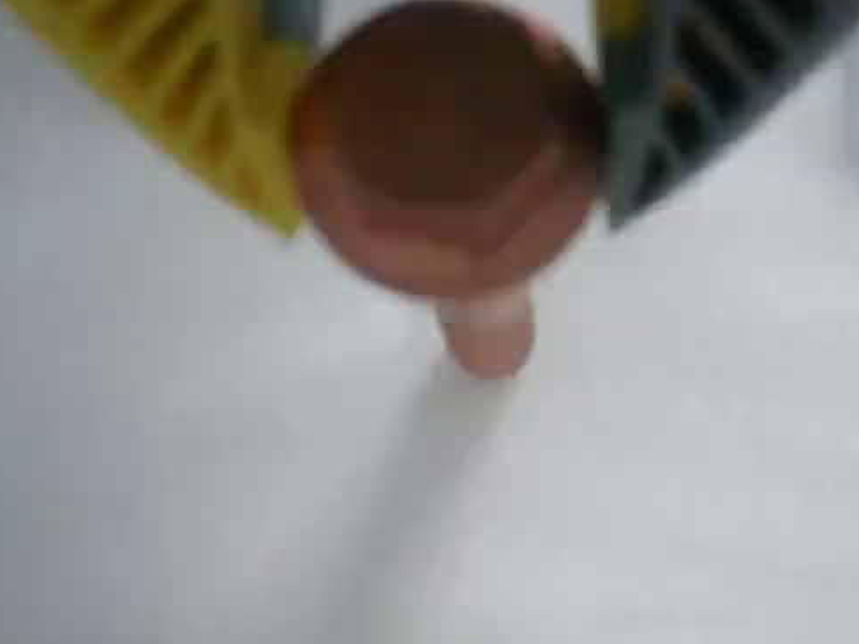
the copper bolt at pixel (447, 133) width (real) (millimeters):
32
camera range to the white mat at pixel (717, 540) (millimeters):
201
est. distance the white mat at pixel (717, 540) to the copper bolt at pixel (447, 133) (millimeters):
148
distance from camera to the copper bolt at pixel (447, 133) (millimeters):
81
